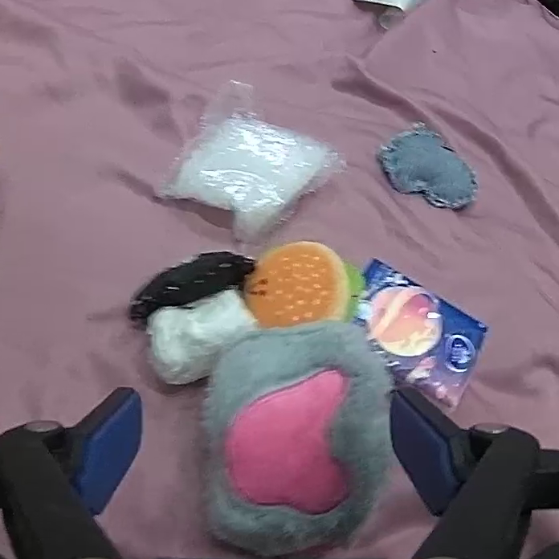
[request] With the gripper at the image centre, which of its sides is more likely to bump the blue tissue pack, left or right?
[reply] right
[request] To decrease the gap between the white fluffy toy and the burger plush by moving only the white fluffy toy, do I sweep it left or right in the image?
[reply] right
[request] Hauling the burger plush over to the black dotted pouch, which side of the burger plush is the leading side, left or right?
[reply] left
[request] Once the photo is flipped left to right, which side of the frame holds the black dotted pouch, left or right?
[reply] right
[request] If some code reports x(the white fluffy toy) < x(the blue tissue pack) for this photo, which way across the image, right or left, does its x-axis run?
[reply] right
